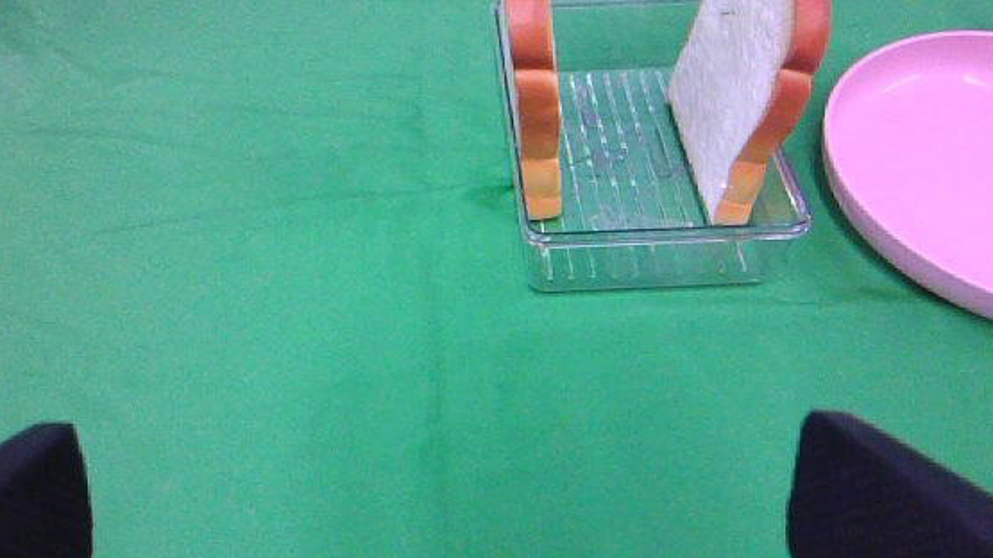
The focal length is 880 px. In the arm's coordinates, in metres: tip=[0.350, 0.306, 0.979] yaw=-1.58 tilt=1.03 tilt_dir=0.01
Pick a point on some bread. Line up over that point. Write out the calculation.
Bread: at (748, 52)
Going straight down, the gripper lands: below the picture
Gap right in the picture ~ 0.149 m
Gap up in the picture ~ 0.288 m
Picture right, in the arm's axes = (cos(yaw), sin(yaw)) = (cos(-1.58), sin(-1.58)) = (-0.009, -1.000)
Picture up, in the arm's axes = (-sin(yaw), cos(yaw)) = (1.000, -0.009)
Move = gap right * picture right + gap up * picture up = 0.149 * (-0.009, -1.000) + 0.288 * (1.000, -0.009) = (0.287, -0.152) m
New position = tip + move = (0.350, 0.306) + (0.287, -0.152) = (0.637, 0.154) m
Distance to move = sqrt(0.287**2 + (-0.152)**2) = 0.325 m
Lined up before the move (within 0.02 m)? 0.325 >= 0.02, so no
